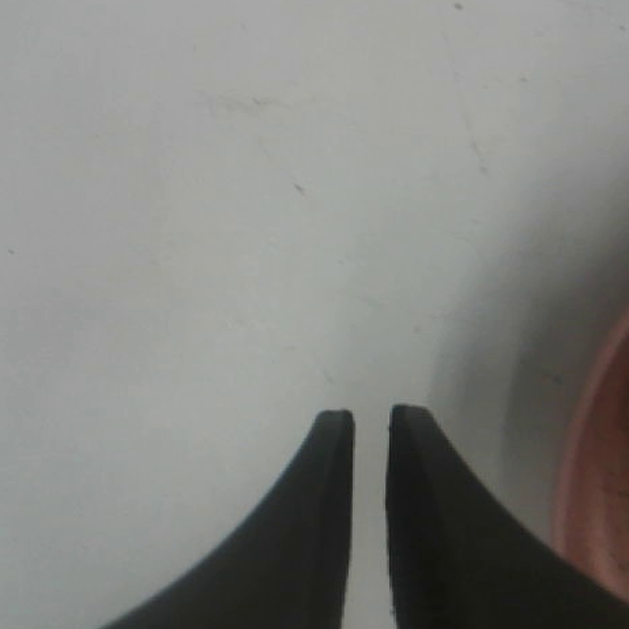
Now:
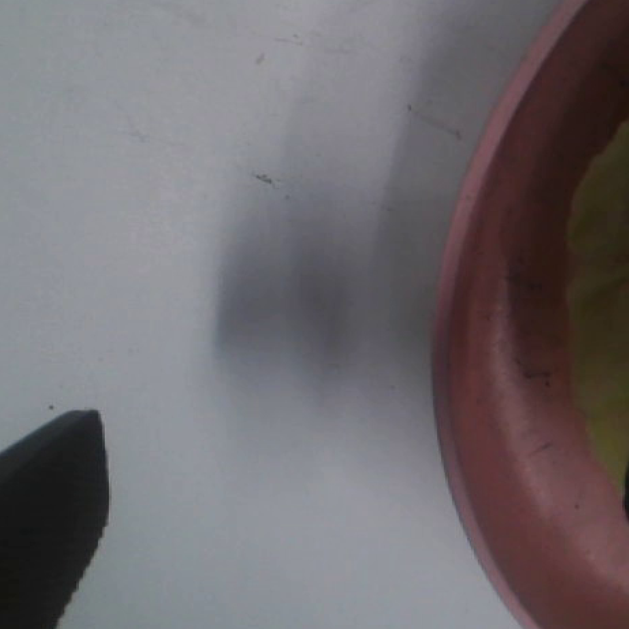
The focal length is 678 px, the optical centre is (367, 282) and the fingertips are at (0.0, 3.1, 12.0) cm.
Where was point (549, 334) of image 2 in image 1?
out of view
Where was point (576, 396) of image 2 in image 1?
out of view
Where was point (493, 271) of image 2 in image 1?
[592, 483]
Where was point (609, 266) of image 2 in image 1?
out of view
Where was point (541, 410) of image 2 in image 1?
out of view
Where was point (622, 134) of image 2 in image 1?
out of view
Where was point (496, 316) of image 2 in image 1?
[596, 517]
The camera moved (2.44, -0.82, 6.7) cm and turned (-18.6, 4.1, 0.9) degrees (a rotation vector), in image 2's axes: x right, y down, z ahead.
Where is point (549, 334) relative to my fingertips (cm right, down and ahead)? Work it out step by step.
Same point in image 1: out of view, so can't triangulate
Depth by eye ≈ 15.8 cm
Right of the camera = (x - centre x) * depth / focal length = (549 - 367) * 15.8 / 678 = 4.2 cm
Down from the camera = (y - centre y) * depth / focal length = (334 - 282) * 15.8 / 678 = 1.2 cm
From the fingertips = (right, down, depth) - fingertips = (4.2, 1.2, 15.8) - (0.0, 3.1, 12.0) = (4.2, -1.9, 3.8) cm
Would the fingertips close on that exact spot? no
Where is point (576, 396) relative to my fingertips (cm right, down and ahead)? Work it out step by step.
Same point in image 1: out of view, so can't triangulate
Depth by eye ≈ 15.1 cm
Right of the camera = (x - centre x) * depth / focal length = (576 - 367) * 15.1 / 678 = 4.7 cm
Down from the camera = (y - centre y) * depth / focal length = (396 - 282) * 15.1 / 678 = 2.5 cm
From the fingertips = (right, down, depth) - fingertips = (4.7, 2.5, 15.1) - (0.0, 3.1, 12.0) = (4.7, -0.6, 3.1) cm
Would the fingertips close on that exact spot? no
